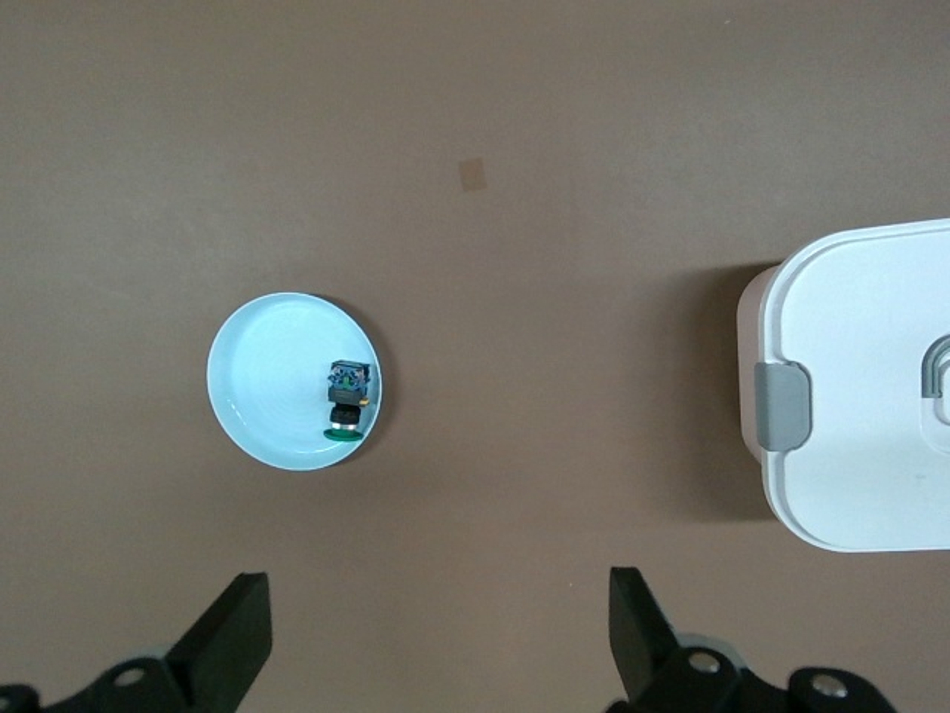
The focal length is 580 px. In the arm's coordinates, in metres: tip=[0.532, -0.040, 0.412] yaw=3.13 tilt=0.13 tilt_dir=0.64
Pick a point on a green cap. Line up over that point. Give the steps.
Green cap: at (348, 400)
Spot straight below the gripper: (512, 355)
Offset right in the image ≈ -0.163 m
Offset up in the image ≈ -0.040 m
Image right, in the arm's axes = (cos(yaw), sin(yaw)) = (cos(3.13), sin(3.13)) = (-1.000, 0.012)
Image up, in the arm's axes = (-sin(yaw), cos(yaw)) = (-0.012, -1.000)
Move = offset right × image right + offset up × image up = -0.163 × (-1.000, 0.012) + (-0.040) × (-0.012, -1.000) = (0.163, 0.038) m
Target = tip + move = (0.532, -0.040) + (0.163, 0.038) = (0.695, -0.002) m
Length of the move = √(0.163² + 0.038²) = 0.167 m
Lined up already (within 0.02 m)? 0.167 ≥ 0.02, so no
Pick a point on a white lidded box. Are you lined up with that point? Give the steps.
White lidded box: at (869, 385)
Spot straight below the gripper: (512, 355)
Offset right in the image ≈ 0.260 m
Offset up in the image ≈ 0.000 m
Image right, in the arm's axes = (cos(yaw), sin(yaw)) = (cos(3.13), sin(3.13)) = (-1.000, 0.012)
Image up, in the arm's axes = (-sin(yaw), cos(yaw)) = (-0.012, -1.000)
Move = offset right × image right + offset up × image up = 0.260 × (-1.000, 0.012) + 0.000 × (-0.012, -1.000) = (-0.260, 0.003) m
Target = tip + move = (0.532, -0.040) + (-0.260, 0.003) = (0.272, -0.037) m
Length of the move = √((-0.260)² + 0.003²) = 0.260 m
Lined up (within 0.02 m)? 0.260 ≥ 0.02, so no
